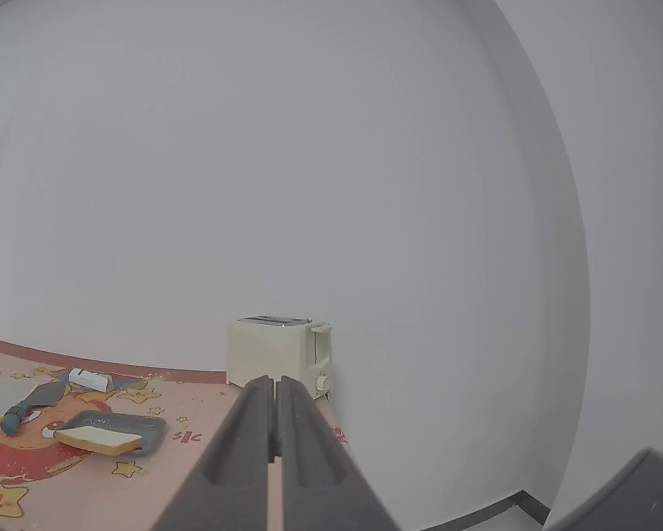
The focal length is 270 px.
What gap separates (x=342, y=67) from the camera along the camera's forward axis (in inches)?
31.08

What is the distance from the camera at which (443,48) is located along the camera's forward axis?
2.903 ft

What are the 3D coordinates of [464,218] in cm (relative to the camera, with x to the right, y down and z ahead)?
(42.7, -14.2, 83.5)

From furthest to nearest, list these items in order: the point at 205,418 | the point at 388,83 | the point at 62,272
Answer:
the point at 388,83 > the point at 62,272 > the point at 205,418

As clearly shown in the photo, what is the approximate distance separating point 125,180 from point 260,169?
16.55 inches

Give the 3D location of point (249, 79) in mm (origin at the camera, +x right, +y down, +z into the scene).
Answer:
(-243, -597, 723)

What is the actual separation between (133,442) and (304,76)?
3.308 feet

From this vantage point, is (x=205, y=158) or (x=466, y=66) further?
(x=466, y=66)

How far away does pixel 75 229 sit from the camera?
1.939 feet

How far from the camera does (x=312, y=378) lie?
0.509 metres

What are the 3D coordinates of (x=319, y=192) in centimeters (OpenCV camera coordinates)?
(-3.1, -20.7, 74.9)

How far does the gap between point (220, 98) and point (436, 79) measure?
77.9 cm

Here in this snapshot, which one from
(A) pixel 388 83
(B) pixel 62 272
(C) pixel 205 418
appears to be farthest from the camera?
(A) pixel 388 83

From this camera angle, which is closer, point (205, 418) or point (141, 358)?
point (205, 418)

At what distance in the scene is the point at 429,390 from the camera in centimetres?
78.1

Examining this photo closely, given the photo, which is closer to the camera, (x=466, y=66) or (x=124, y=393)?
(x=124, y=393)

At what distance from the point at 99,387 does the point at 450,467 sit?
105.1 centimetres

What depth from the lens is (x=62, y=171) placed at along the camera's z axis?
22.92 inches

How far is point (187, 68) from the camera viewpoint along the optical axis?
0.683 m

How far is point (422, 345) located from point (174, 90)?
111.3cm

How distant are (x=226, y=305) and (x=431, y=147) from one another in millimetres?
795

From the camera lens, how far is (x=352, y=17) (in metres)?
0.819

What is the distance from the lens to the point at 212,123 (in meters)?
0.695
